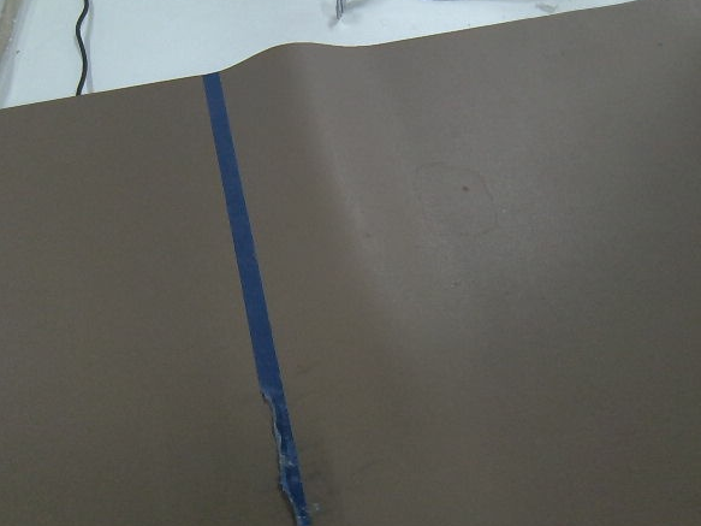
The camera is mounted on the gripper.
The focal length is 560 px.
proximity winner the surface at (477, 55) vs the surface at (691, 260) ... the surface at (691, 260)
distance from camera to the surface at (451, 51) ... 352mm
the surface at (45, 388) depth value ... 250mm
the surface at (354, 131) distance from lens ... 321mm
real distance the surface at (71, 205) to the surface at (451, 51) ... 241mm
